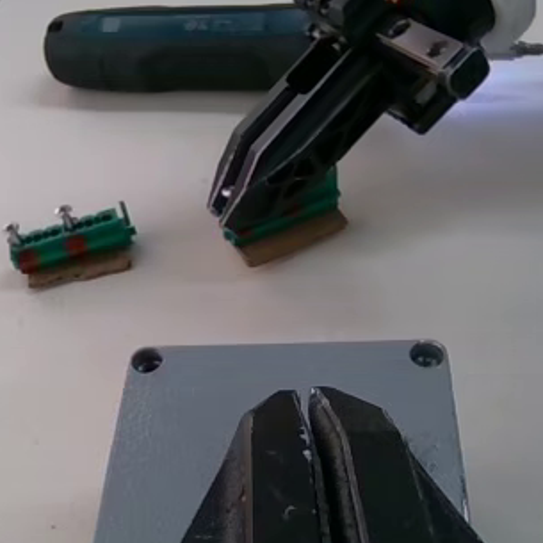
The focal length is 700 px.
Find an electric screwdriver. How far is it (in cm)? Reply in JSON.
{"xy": [175, 43], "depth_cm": 31.7}
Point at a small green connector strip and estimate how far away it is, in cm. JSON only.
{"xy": [285, 221], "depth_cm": 26.3}
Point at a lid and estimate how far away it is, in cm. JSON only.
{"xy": [203, 422], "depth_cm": 15.5}
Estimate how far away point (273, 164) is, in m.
0.237
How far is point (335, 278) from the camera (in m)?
0.255
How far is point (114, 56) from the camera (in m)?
0.326
